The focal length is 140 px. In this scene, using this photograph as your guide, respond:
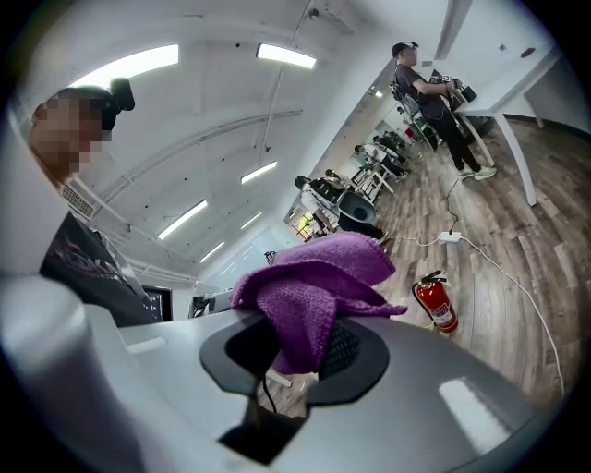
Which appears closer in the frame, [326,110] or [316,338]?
[316,338]

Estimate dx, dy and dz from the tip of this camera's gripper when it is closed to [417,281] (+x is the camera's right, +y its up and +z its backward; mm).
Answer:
(1010, -352, -828)

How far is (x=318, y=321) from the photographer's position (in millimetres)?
73

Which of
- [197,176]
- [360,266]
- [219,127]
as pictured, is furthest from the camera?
[197,176]

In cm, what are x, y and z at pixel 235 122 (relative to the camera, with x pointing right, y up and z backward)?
(-127.8, 222.6, -222.4)

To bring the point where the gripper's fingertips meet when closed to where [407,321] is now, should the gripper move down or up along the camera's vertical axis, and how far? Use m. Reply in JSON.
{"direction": "down", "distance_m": 0.581}

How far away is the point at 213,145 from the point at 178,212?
201.9 cm

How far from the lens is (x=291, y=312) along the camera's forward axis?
3.16 inches

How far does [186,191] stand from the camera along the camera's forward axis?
2.84 m

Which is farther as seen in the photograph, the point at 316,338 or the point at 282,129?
the point at 282,129

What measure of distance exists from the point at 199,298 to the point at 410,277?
1478 mm

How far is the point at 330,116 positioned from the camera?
3.04 metres

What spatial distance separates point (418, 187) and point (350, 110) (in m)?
2.38

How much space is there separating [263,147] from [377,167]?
2.96 meters

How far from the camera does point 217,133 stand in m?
2.11

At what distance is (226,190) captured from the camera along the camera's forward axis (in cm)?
415.6

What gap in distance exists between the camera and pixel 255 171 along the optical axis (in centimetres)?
329.0

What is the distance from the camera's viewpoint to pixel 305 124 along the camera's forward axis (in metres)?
3.61

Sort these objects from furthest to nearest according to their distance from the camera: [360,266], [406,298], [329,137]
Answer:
[329,137]
[406,298]
[360,266]

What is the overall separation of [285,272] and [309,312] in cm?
3.1

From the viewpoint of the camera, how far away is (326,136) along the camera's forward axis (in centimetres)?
347.2

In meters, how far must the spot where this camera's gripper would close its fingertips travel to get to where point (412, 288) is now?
0.77

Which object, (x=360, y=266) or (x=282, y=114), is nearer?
(x=360, y=266)

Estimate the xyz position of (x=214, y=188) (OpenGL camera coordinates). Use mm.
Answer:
(-2461, 1302, -3636)

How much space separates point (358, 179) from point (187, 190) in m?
4.87

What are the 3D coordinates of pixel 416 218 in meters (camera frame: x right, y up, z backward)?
(1.614, 0.205, -1.591)

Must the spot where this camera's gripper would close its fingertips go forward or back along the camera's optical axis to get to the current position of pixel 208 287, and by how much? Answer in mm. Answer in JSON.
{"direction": "forward", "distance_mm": 135}
